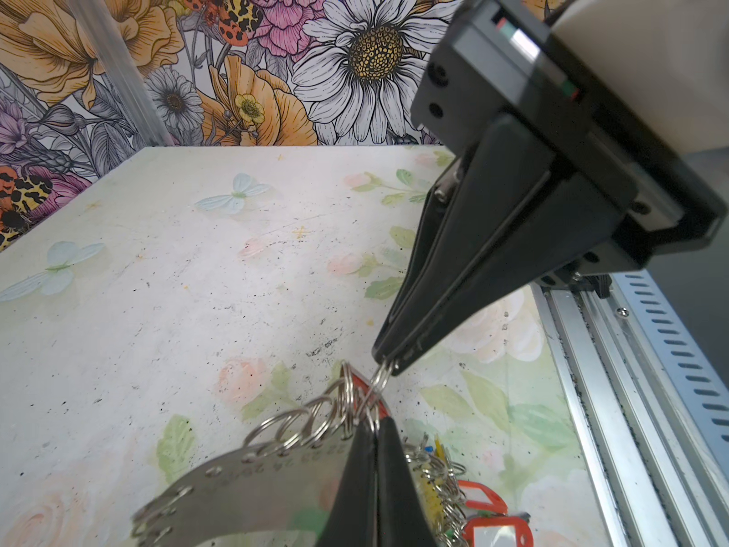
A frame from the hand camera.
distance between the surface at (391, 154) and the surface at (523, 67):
19.5 in
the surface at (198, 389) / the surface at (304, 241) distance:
7.9 in
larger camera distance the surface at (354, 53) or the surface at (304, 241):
the surface at (354, 53)
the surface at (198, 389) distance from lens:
11.3 in
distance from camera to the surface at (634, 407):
9.5 in
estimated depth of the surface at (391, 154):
21.9 in
